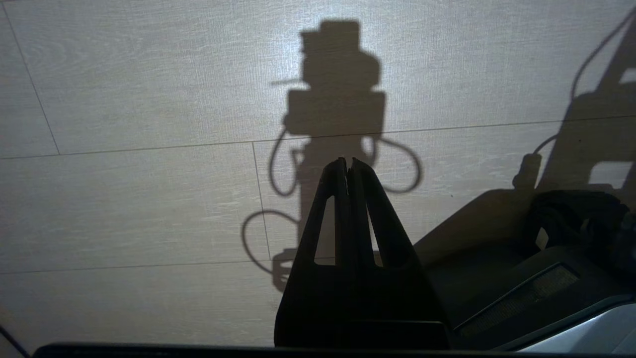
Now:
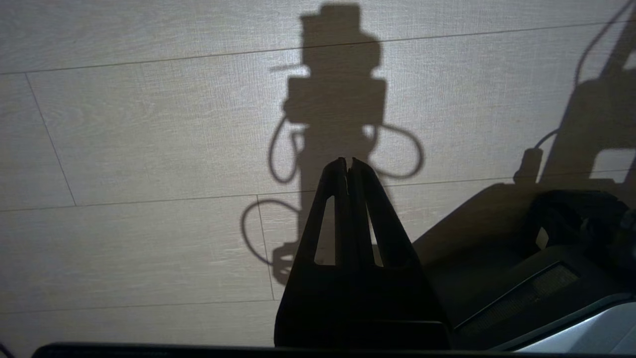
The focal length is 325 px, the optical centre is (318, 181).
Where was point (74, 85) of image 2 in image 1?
[55, 17]
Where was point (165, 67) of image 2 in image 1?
out of view
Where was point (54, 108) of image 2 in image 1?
[34, 42]
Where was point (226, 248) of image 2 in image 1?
[220, 202]
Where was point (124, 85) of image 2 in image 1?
[110, 17]
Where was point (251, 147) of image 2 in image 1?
[246, 88]
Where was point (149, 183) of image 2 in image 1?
[138, 129]
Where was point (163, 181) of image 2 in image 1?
[152, 127]
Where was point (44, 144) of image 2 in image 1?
[24, 84]
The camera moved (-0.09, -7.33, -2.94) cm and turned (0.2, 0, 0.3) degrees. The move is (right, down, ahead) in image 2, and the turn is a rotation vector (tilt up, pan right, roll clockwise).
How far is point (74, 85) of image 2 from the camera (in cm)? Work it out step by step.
Same point in image 1: (55, 17)
Lens distortion: small
Corrected for the turn = (55, 17) rotated by (-0.2, 0, -0.3) degrees = (55, 20)
Parallax in y = 20 - 85 = -65 px
Pixels from centre = 20 - 181 = -161 px
Depth = (focal length * move down - pixels from centre * move ahead) / parallax = (325 * (-7.33) - (-161) * (-2.94)) / (-65) = (-2382.25 - 473.34) / (-65) = -2855.59 / (-65) = 43.9 cm
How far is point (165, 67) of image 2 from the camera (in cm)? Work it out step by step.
Same point in image 1: out of view, so can't triangulate
Estimated depth ~ 42.4 cm
